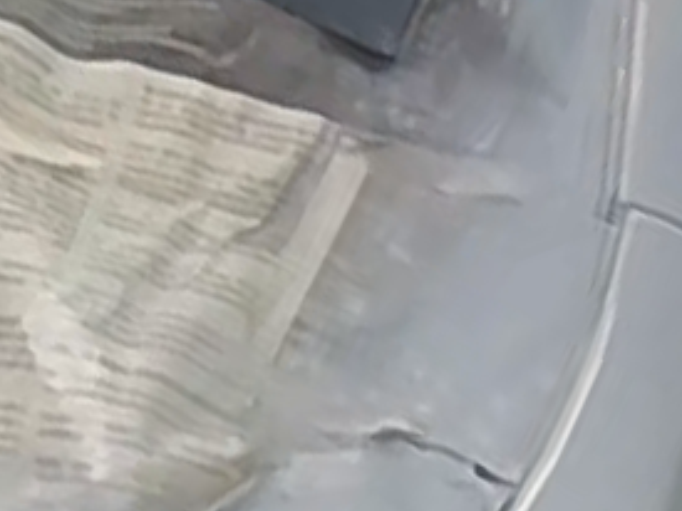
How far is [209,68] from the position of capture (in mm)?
756

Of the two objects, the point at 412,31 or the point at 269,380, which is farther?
the point at 412,31

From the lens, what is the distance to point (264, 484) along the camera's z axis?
67.4 centimetres

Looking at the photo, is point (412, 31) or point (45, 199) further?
point (412, 31)

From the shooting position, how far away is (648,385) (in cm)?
73.9

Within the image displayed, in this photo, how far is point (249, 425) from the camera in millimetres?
688

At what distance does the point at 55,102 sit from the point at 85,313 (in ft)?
0.380

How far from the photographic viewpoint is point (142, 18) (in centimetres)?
77.0

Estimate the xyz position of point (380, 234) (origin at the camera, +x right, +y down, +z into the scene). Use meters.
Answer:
(0.018, -0.010, 0.750)

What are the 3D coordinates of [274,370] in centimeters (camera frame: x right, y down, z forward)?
(-2.9, 5.0, 70.6)

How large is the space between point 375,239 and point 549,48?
0.419 feet

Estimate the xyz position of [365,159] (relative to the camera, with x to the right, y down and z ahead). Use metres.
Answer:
(0.012, -0.044, 0.762)

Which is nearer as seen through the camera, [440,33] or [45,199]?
[45,199]

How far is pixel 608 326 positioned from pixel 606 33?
151 mm

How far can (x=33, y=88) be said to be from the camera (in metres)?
0.744

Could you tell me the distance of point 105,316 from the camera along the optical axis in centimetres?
68.2

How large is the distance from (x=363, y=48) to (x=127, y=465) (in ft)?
0.778

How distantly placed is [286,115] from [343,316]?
0.100m

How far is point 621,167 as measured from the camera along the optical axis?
0.757 meters

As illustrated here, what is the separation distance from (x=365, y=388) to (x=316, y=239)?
0.074 metres

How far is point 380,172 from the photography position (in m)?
0.761
